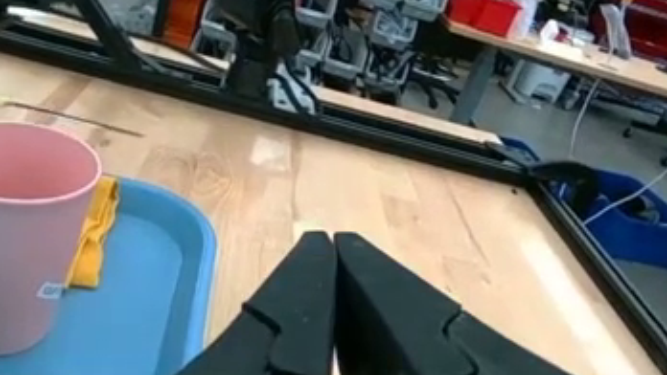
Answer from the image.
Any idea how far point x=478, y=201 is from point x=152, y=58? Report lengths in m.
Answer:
0.42
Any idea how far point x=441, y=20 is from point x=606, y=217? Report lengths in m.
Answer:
1.10
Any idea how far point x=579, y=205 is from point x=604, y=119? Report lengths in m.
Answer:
3.72
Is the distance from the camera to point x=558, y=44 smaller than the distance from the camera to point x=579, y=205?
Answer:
nope
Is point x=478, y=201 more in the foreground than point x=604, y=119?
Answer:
yep
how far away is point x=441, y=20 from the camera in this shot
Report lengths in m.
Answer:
2.31
